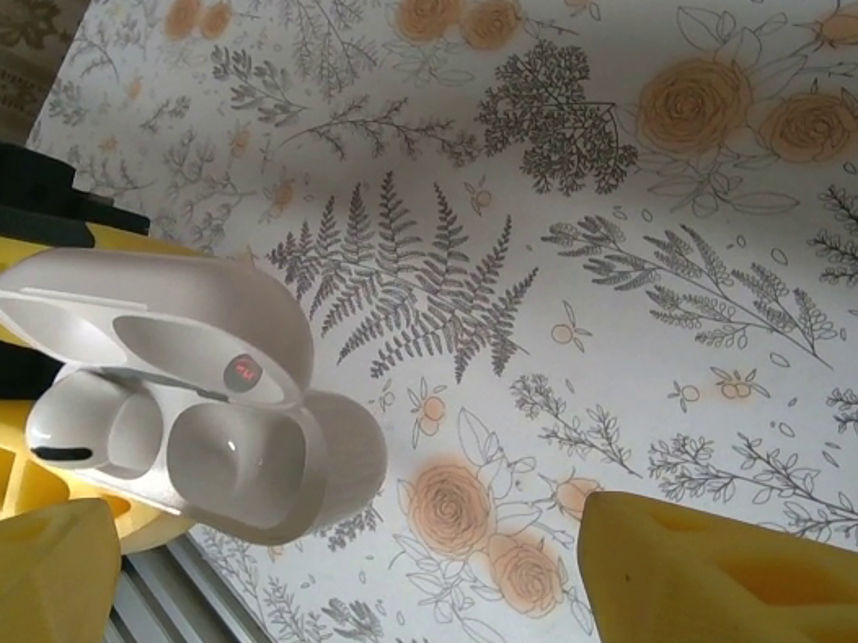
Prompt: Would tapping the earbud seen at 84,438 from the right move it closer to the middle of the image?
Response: no

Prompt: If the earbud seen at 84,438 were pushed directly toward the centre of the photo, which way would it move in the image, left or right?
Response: right

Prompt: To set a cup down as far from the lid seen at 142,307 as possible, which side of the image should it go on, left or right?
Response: right

